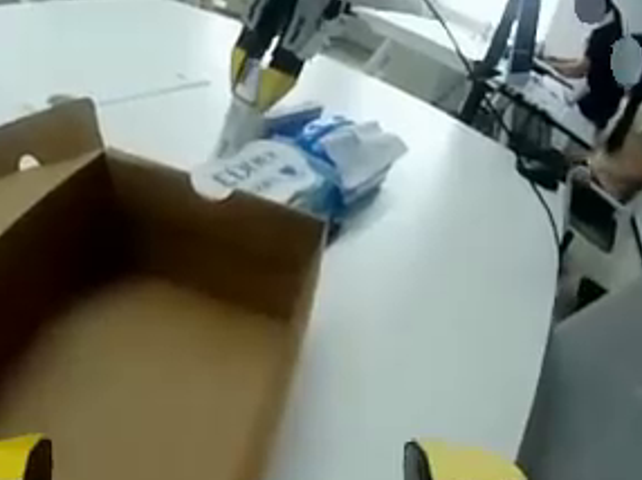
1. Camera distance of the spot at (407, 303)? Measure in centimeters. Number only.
41.1
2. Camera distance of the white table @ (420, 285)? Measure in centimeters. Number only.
44.0
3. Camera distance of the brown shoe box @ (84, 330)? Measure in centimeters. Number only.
26.4
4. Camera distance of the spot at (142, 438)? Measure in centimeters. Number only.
22.5
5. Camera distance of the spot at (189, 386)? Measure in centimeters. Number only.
26.4
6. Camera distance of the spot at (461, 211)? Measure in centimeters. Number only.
60.8
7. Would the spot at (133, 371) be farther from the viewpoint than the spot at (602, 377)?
Nope
